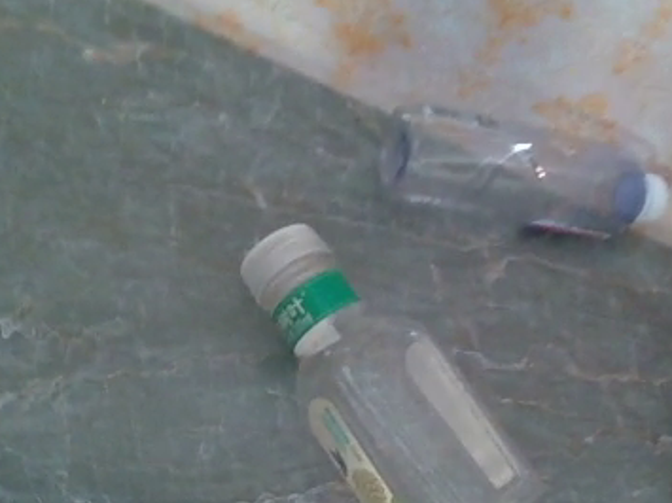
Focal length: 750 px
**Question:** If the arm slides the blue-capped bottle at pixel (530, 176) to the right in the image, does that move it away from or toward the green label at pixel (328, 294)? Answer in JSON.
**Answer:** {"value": "away from"}

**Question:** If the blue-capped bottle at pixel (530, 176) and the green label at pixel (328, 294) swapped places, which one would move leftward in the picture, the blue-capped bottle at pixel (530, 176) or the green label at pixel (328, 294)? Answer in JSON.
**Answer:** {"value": "the blue-capped bottle"}

